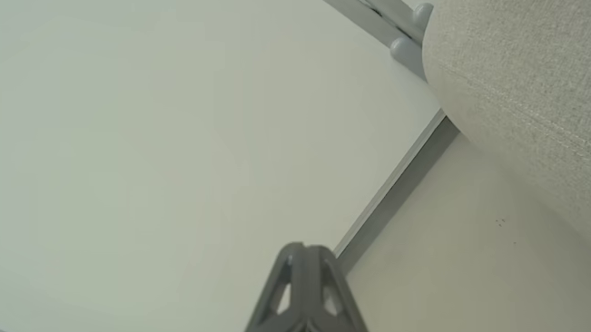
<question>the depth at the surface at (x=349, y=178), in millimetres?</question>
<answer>The range from the camera to the surface at (x=349, y=178) is 931 mm.</answer>
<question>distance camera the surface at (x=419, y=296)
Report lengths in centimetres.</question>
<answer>The estimated depth of the surface at (x=419, y=296) from the camera is 79.0 cm.</answer>
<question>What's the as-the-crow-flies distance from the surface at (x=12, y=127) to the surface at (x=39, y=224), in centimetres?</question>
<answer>The distance separating the surface at (x=12, y=127) and the surface at (x=39, y=224) is roughly 20.1 cm.</answer>
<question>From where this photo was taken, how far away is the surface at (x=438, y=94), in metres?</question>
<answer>In camera coordinates, the surface at (x=438, y=94) has a depth of 0.505 m.</answer>
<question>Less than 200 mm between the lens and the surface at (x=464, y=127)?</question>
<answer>No.</answer>
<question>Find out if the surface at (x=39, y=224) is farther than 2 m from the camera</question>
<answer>No.</answer>
